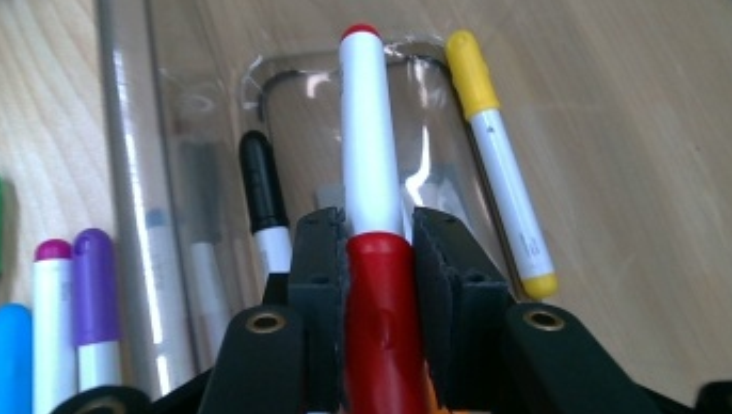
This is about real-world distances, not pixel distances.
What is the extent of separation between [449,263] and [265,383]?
0.037m

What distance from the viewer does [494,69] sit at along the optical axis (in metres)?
0.256

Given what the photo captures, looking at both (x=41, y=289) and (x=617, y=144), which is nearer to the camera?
(x=41, y=289)

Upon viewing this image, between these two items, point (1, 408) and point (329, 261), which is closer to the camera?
point (329, 261)

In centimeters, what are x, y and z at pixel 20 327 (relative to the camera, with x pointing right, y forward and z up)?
(-13.4, 16.9, -4.7)

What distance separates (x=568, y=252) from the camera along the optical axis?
232mm

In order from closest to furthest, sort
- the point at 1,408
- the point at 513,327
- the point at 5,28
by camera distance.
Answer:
the point at 513,327, the point at 1,408, the point at 5,28

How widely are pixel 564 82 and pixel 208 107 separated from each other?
19.0 centimetres

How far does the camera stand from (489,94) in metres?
0.229

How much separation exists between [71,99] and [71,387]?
5.15 inches

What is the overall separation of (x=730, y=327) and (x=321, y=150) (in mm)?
217

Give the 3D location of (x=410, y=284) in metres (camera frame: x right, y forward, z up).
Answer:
(0.009, 0.097, -0.016)

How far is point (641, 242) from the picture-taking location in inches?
9.47

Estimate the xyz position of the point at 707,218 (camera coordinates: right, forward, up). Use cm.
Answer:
(17.7, 25.1, -0.6)

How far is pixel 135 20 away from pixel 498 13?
0.227 metres

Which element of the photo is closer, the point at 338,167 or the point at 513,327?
the point at 513,327

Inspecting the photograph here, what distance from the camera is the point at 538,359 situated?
6.2 cm

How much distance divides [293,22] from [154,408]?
0.223m

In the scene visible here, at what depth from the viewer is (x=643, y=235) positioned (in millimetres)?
242

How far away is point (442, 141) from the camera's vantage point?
0.780 ft

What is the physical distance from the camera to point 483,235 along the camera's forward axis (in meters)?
0.227

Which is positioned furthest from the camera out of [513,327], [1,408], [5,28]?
[5,28]

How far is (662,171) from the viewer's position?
255mm
